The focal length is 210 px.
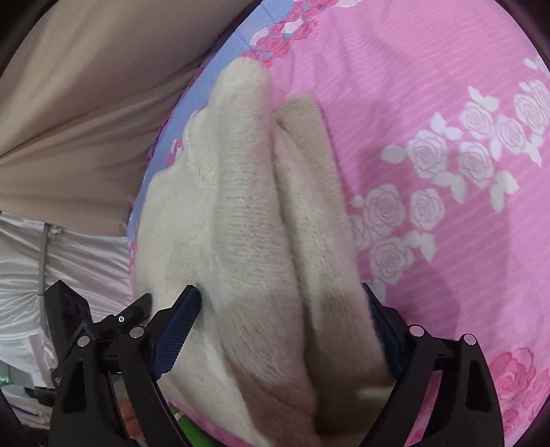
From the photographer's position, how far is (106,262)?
27.94 inches

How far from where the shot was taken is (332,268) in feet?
0.266

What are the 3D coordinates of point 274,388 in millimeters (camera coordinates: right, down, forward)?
(0, 65, 71)

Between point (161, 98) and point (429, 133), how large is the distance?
0.644 metres

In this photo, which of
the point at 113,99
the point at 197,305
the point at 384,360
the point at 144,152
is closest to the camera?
the point at 384,360

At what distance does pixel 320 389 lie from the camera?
79 mm

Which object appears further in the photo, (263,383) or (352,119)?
(352,119)

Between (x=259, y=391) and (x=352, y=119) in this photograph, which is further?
(x=352, y=119)

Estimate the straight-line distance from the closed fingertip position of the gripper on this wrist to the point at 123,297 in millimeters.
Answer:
915

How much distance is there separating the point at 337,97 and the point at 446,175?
8.4cm

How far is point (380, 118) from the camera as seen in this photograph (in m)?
0.092

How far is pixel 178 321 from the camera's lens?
0.280 ft

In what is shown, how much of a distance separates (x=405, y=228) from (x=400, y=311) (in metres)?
0.037

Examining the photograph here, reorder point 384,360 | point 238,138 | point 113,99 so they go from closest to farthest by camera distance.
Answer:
1. point 384,360
2. point 238,138
3. point 113,99

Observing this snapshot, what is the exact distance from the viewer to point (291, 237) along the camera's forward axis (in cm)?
8.8

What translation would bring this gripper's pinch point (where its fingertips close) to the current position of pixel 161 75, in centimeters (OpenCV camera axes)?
(-29.0, -43.7, 24.7)

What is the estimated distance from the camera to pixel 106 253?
2.362 ft

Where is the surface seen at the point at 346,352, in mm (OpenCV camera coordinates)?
(29, 49, 73)

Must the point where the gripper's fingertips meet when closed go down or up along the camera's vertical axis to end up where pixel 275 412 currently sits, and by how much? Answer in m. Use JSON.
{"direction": "down", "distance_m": 0.043}

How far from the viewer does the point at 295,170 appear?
0.302 ft

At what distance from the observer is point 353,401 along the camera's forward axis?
0.068 m

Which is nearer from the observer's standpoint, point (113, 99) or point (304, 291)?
point (304, 291)

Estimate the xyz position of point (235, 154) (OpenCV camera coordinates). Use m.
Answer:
(-0.017, -0.034, 0.088)

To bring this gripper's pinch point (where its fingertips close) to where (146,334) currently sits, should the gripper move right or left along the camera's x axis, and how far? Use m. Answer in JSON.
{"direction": "left", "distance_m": 0.052}

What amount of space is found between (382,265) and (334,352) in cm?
4.5

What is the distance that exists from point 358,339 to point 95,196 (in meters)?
1.002

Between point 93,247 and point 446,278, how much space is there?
105.3 cm
